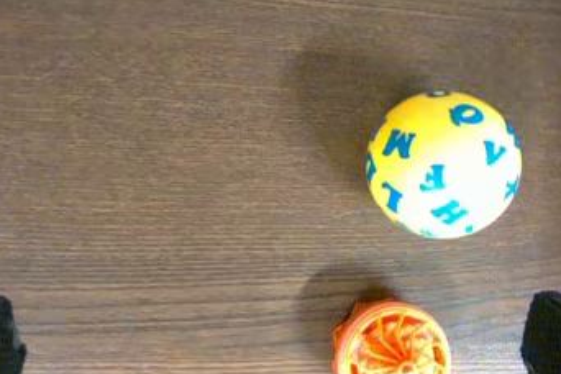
> Compared with panning left, does panning the camera right carry more or less chance of the toy near column 391, row 340 blocking the middle of the view? Format: JSON
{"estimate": "more"}
> Is the toy near column 391, row 340 closer to the image's right edge than to its left edge? Format: JSON
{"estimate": "yes"}
